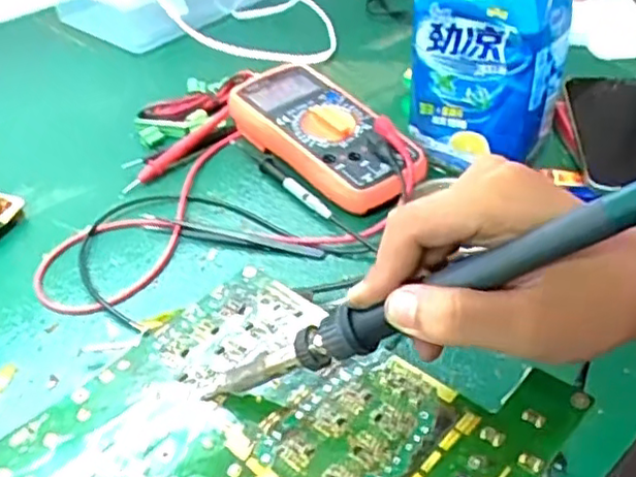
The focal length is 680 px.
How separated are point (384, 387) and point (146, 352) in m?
0.127

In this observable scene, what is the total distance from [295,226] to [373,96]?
9.58 inches

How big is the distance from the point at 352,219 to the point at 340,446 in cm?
22.7

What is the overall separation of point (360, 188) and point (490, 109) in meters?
0.107

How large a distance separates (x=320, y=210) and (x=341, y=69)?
9.89 inches

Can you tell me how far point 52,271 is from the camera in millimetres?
470

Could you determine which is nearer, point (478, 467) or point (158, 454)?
point (478, 467)

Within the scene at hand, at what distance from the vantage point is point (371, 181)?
0.489 meters

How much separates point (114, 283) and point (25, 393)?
0.093 m

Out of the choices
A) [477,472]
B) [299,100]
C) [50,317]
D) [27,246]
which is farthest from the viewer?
[299,100]

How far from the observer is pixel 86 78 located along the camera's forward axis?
72.7cm

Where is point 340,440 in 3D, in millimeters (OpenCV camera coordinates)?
(10, 88, 296)

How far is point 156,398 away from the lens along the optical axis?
1.081 ft

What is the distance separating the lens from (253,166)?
55.3cm

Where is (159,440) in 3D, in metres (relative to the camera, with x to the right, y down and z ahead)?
(-0.073, 0.092, 0.311)

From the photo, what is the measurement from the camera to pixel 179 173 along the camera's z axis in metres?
0.550

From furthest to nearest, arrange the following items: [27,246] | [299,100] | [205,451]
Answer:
1. [299,100]
2. [27,246]
3. [205,451]

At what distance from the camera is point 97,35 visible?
2.483 feet

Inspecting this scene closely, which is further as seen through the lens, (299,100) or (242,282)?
(299,100)

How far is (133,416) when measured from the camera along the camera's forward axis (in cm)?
32.2

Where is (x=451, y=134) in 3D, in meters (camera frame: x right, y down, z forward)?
(0.100, -0.078, 0.509)

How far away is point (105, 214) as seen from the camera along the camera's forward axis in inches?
20.19

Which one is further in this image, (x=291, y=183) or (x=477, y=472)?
(x=291, y=183)
